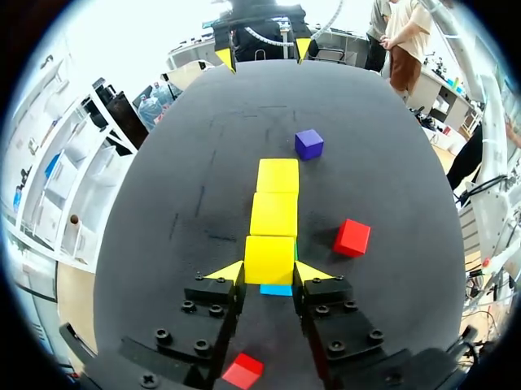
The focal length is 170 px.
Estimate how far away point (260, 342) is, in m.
0.140
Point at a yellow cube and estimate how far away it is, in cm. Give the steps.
Location: (270, 258)
Opposite edges: (244, 259), (294, 261)
Span in the image = √((294 − 244)² + (261 − 259)²) = 50 px
Real span ≈ 3.1 cm
Distance from the camera = focal length × real span / span in the image = 170 × 3.1 / 50 = 10.5 cm
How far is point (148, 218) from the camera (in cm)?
22.2
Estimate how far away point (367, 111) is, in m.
0.300
